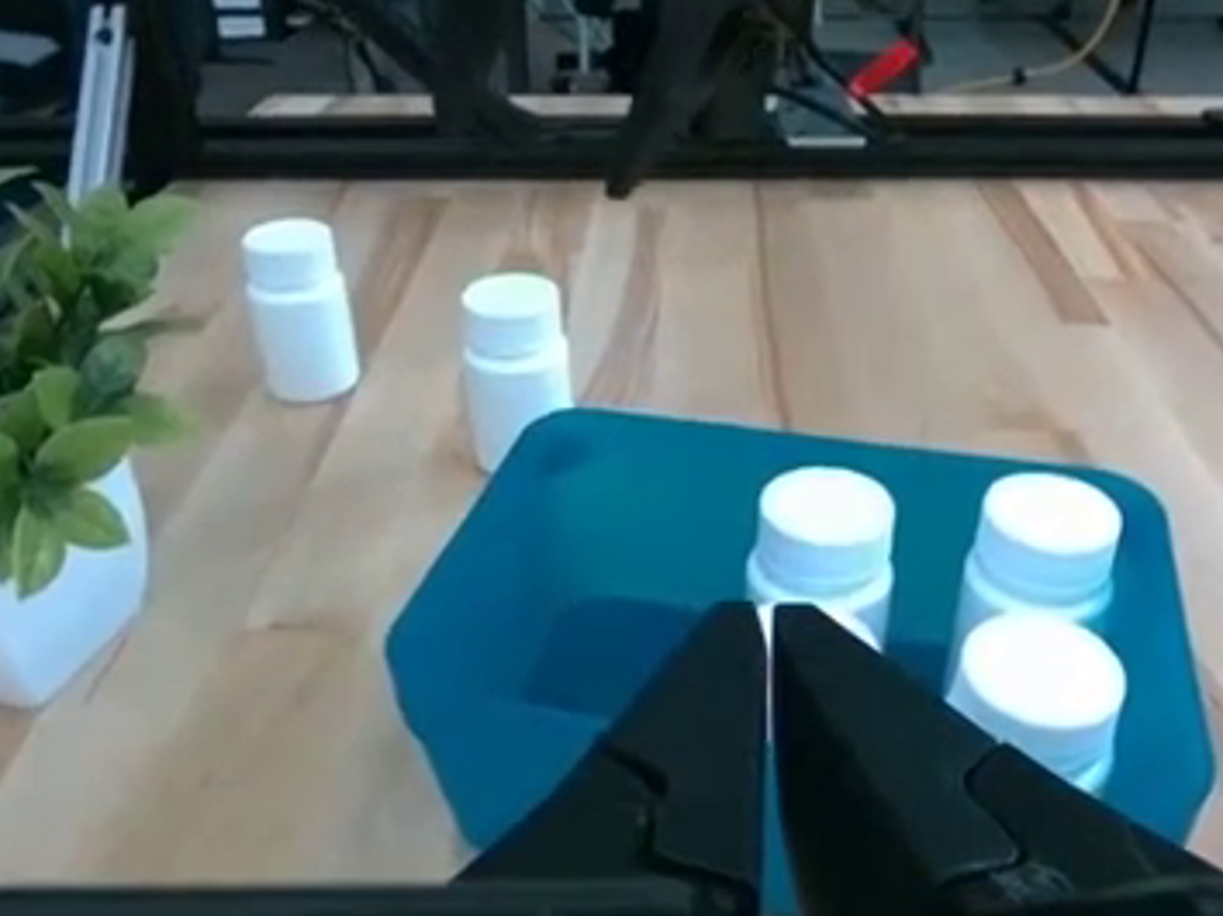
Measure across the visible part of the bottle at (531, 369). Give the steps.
Real span ≈ 3.8 cm
Edges: (466, 375), (569, 366)
Span in the image = √((569 − 466)² + (375 − 366)²) = 103 px
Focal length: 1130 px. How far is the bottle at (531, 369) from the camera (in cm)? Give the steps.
Depth = focal length × real span ÷ span in the image = 1130 × 3.8 ÷ 103 = 41.7 cm
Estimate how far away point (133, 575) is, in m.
0.36
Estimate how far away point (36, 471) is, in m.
0.26
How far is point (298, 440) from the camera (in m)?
0.46
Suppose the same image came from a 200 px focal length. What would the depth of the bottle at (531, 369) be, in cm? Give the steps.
Depth = focal length × real span ÷ span in the image = 200 × 3.8 ÷ 103 = 7.4 cm
